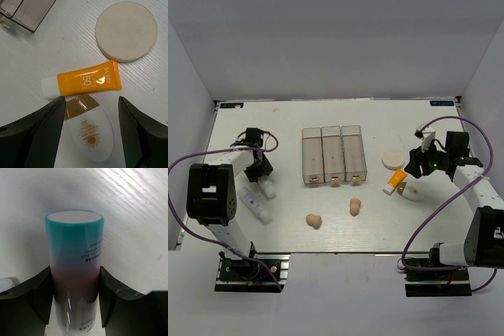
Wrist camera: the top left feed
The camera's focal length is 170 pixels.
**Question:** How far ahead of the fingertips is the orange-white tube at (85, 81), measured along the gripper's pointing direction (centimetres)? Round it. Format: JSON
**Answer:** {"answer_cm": 7}

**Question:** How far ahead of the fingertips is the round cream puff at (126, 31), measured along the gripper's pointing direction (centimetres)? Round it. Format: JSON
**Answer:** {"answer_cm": 12}

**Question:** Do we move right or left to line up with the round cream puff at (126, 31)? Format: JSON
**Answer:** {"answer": "right"}

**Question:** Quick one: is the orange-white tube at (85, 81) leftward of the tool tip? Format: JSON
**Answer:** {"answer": true}

